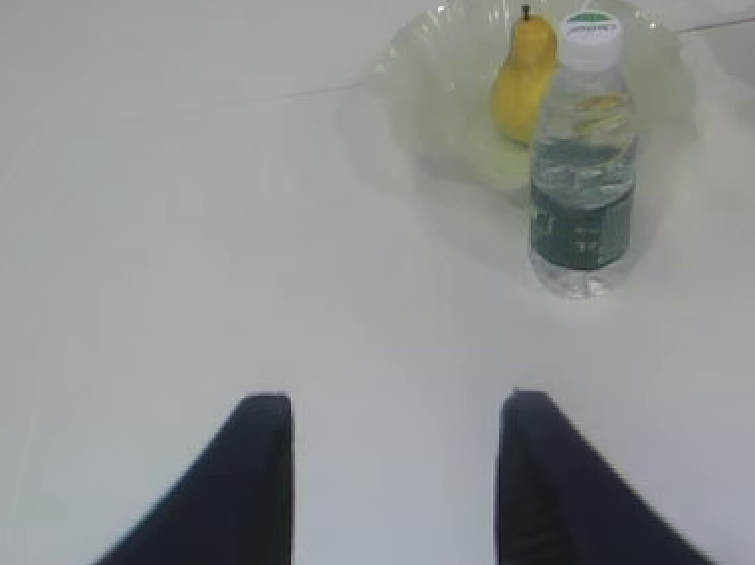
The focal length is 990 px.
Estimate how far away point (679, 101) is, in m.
0.67
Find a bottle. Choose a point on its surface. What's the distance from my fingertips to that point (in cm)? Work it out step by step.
Where the fingertips would meet: at (393, 463), depth ≈ 12.0 cm
Bottle: at (586, 136), depth ≈ 52.5 cm
Forward = object depth − fingertip depth = 52.5 − 12.0 = 40.5 cm
Right of the fingertips ≈ 10.9 cm
Down from the fingertips ≈ -6.7 cm
Distance = √(forward² + right² + down²) = √(40.5² + 10.9² + (-6.7)²) = 42.5 cm
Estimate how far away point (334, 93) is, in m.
0.78
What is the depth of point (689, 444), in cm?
52.5
